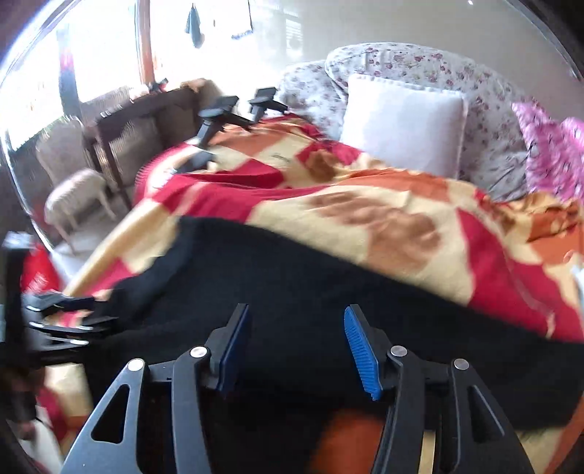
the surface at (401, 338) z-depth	13.8 cm
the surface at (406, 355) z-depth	7.0 cm
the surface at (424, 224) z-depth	26.1 cm
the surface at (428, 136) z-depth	47.3 cm
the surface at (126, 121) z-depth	98.4 cm
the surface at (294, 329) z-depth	16.1 cm
